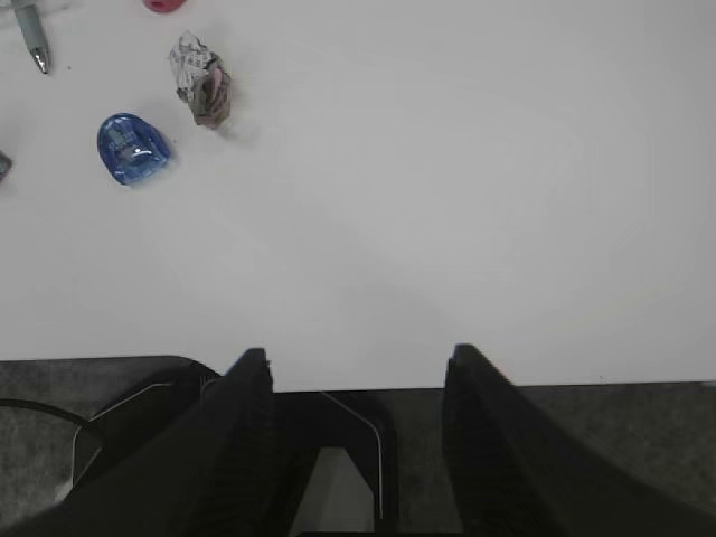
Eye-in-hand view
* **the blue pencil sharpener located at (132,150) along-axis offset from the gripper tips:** 23.6 centimeters
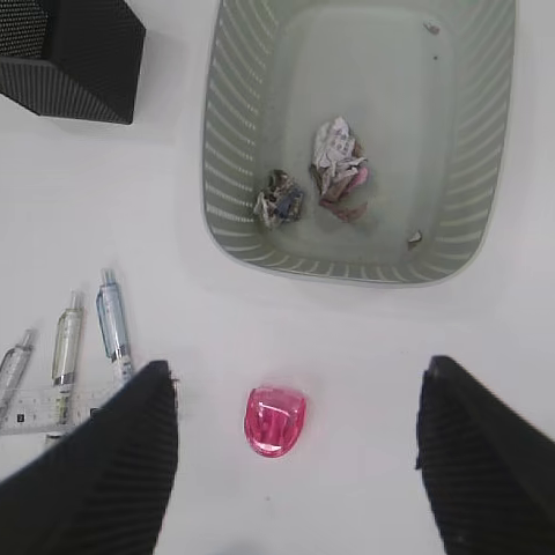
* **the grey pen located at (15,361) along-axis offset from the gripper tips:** 22.8 centimeters
